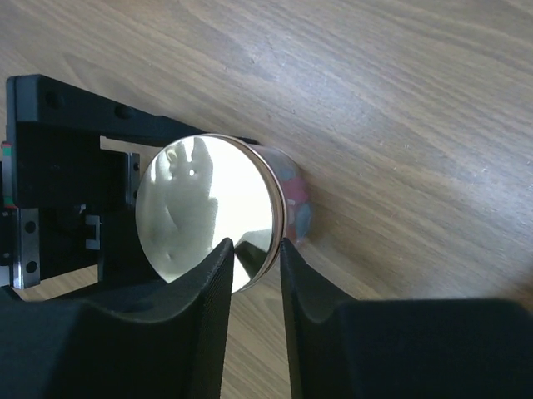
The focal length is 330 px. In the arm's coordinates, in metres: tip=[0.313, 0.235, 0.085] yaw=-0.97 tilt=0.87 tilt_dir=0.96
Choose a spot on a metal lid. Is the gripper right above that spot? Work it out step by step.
Metal lid: at (204, 194)
Where the gripper would land: (256, 244)
Offset right in the image ≈ -0.027 m
Offset up in the image ≈ 0.022 m
Image right, in the arm's axes = (cos(yaw), sin(yaw)) = (cos(-0.97), sin(-0.97)) = (0.565, -0.825)
Image up, in the arm's axes = (-sin(yaw), cos(yaw)) = (0.825, 0.565)
Move = offset right × image right + offset up × image up = -0.027 × (0.565, -0.825) + 0.022 × (0.825, 0.565) = (0.003, 0.035) m
Target = tip + move = (0.313, 0.235) + (0.003, 0.035) = (0.316, 0.270) m
Distance to move = √(0.003² + 0.035²) = 0.035 m
Lined up (within 0.02 m)? 0.035 ≥ 0.02, so no
